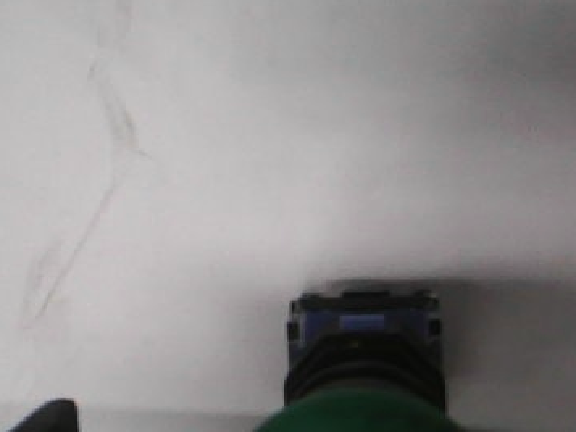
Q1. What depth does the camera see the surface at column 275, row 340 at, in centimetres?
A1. 17.7

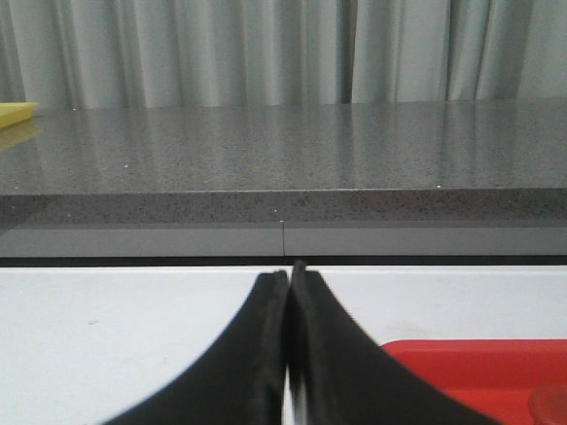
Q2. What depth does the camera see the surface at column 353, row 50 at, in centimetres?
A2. 106.9

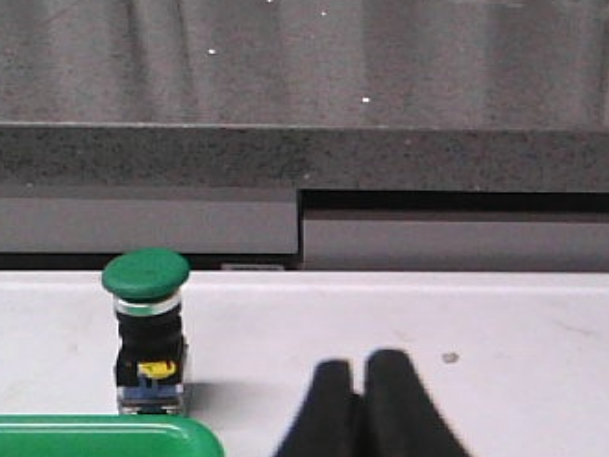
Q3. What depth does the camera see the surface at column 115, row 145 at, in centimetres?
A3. 52.9

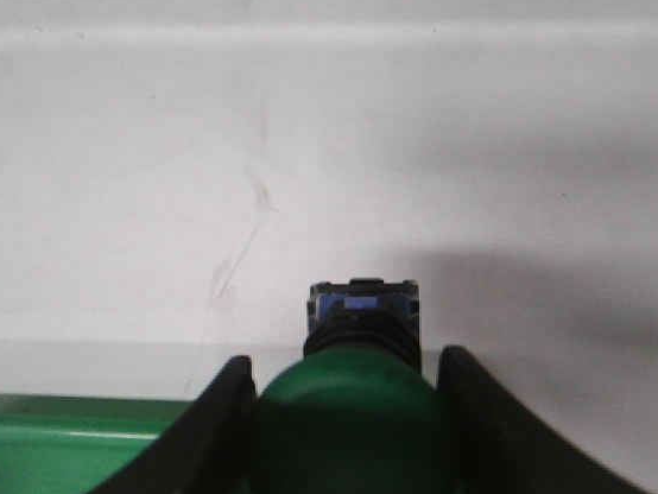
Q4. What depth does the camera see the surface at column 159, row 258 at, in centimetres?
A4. 24.7

